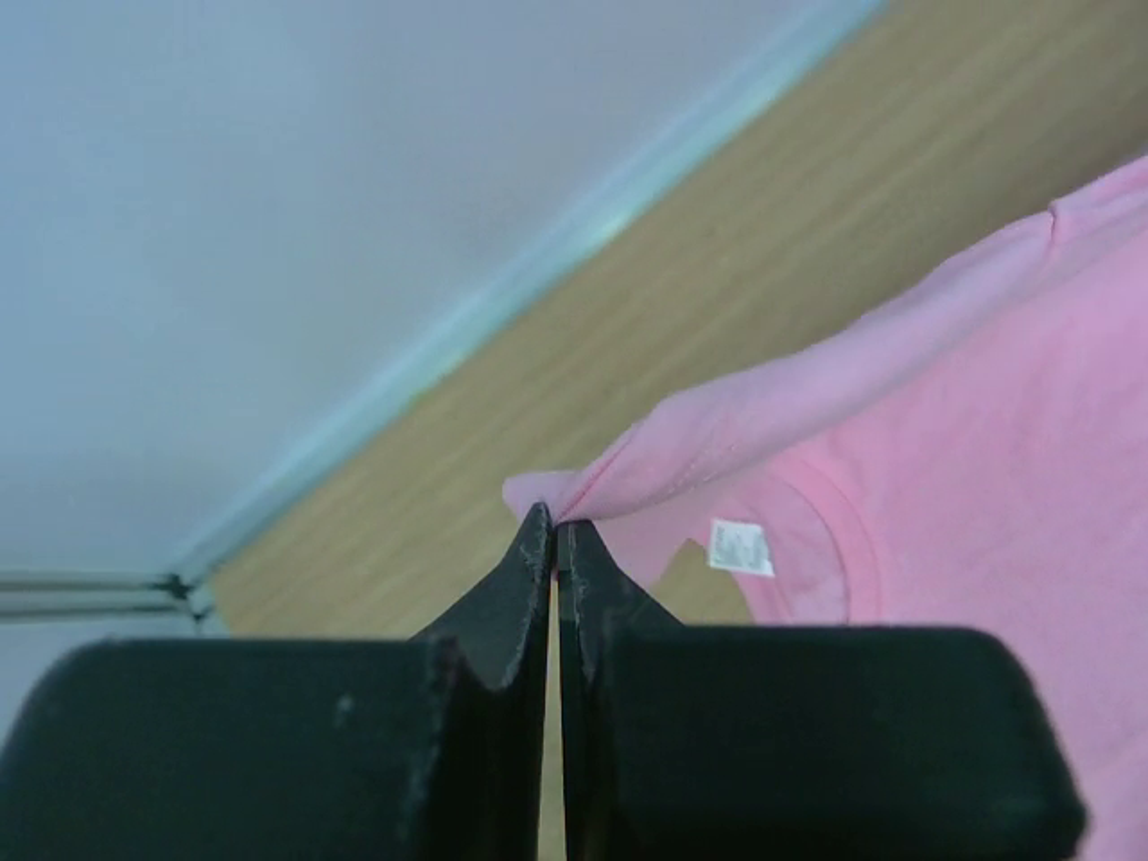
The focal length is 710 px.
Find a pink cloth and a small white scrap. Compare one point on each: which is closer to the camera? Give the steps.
Pink cloth: pixel (939, 465), depth ≈ 38.8 cm
Small white scrap: pixel (739, 547), depth ≈ 42.9 cm
Depths: 38.8 < 42.9
Answer: pink cloth
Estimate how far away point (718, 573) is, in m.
0.447
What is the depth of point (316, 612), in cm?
55.7
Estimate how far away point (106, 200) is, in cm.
34.3
